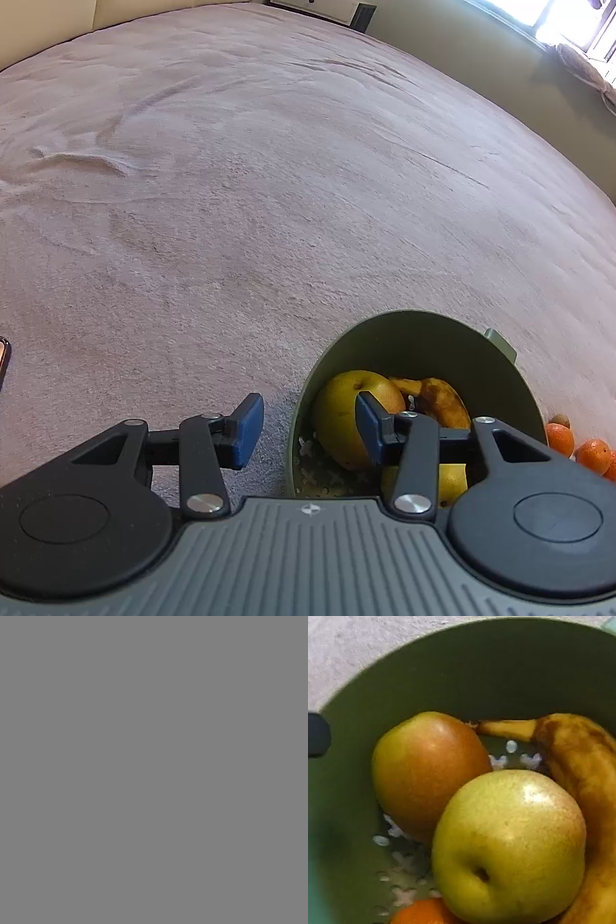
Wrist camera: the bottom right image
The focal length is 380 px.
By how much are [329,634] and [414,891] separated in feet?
0.948

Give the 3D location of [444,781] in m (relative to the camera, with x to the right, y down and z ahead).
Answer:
(-0.008, 0.005, 0.176)

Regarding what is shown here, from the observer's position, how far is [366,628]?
1.167 ft

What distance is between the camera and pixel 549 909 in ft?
0.444

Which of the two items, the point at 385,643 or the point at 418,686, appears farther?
the point at 385,643

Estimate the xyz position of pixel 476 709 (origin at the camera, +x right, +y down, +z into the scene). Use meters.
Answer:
(0.008, -0.034, 0.214)

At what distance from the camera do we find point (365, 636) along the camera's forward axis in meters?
0.348

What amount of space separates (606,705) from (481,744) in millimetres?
70

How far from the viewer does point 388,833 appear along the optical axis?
0.222 m

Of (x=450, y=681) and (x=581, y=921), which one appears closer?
(x=581, y=921)

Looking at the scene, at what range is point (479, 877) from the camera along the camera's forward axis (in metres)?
0.133

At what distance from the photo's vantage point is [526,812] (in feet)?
0.449

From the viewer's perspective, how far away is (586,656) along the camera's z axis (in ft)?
0.577

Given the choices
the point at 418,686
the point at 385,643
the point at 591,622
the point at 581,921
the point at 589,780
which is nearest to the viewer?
the point at 581,921

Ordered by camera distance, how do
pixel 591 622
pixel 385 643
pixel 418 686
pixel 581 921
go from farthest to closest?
pixel 385 643 → pixel 591 622 → pixel 418 686 → pixel 581 921

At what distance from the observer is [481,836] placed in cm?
13.4

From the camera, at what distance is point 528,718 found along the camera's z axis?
0.212 metres

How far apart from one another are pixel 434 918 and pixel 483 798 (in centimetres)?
4.7

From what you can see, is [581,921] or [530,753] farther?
[530,753]

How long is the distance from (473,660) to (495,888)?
0.120m

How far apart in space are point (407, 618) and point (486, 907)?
29.5cm

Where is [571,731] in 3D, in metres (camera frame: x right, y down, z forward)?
(0.053, -0.020, 0.187)

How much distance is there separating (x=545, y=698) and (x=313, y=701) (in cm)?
20.4
